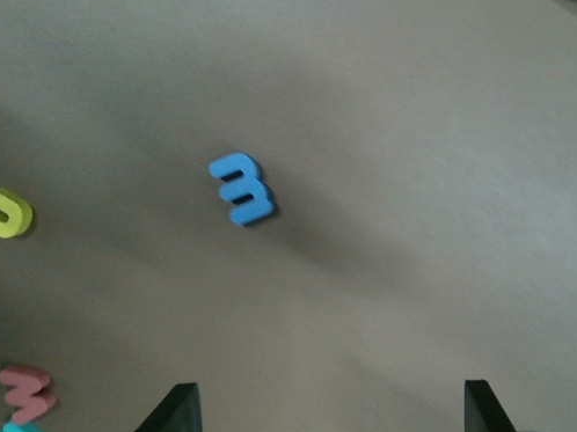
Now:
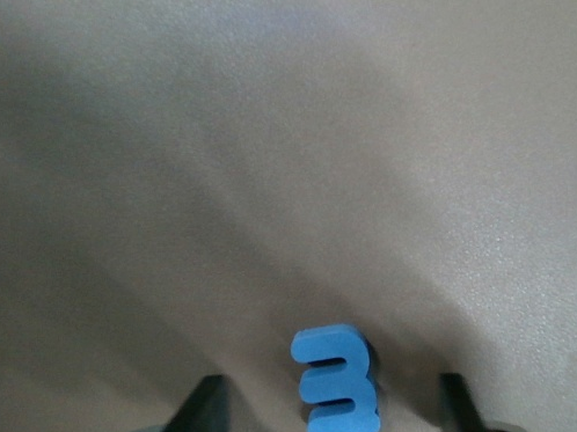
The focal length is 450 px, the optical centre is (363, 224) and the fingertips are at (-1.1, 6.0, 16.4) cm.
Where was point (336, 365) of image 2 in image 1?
[238, 177]
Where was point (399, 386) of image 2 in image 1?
[281, 185]
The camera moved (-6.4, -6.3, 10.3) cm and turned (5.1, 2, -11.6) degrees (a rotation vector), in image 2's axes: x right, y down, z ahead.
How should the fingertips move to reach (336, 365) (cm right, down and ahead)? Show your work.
Same point in image 1: (238, 177)
Lens distortion: small
With the camera's turn undone = (238, 177) rotated by (-5.1, -2, 11.6) degrees = (230, 191)
Disparity in y = 191 - 365 = -174 px
Pixels from centre = 191 - 224 = -33 px
Depth = (focal length · move down - pixels from centre · move ahead) / disparity = (450 · (-6.3) - (-33) · 10.3) / (-174) = (-2835 - (-339.9)) / (-174) = -2495.1 / (-174) = 14.3 cm
Right of the camera = (x - centre x) · depth / focal length = (336 - 363) · 14.3 / 450 = -0.9 cm
Down from the camera = (y - centre y) · depth / focal length = (365 - 224) · 14.3 / 450 = 4.5 cm
From the fingertips = (right, down, depth) - fingertips = (-0.9, 4.5, 14.3) - (-1.1, 6.0, 16.4) = (0.2, -1.5, -2.1) cm
If I closed now, would that point be between the fingertips? maybe
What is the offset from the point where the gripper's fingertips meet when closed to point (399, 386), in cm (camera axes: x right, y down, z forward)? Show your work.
Same point in image 1: (281, 185)
Lens distortion: small
With the camera's turn undone = (281, 185) rotated by (-5.1, -2, 11.6) degrees = (271, 207)
Disparity in y = 207 - 386 = -179 px
Pixels from centre = 207 - 224 = -17 px
Depth = (focal length · move down - pixels from centre · move ahead) / disparity = (450 · (-6.3) - (-17) · 10.3) / (-179) = (-2835 - (-175.1)) / (-179) = -2659.9 / (-179) = 14.9 cm
Right of the camera = (x - centre x) · depth / focal length = (399 - 363) · 14.9 / 450 = 1.2 cm
Down from the camera = (y - centre y) · depth / focal length = (386 - 224) · 14.9 / 450 = 5.4 cm
From the fingertips = (right, down, depth) - fingertips = (1.2, 5.4, 14.9) - (-1.1, 6.0, 16.4) = (2.3, -0.6, -1.5) cm
If I closed now, would that point be between the fingertips? maybe
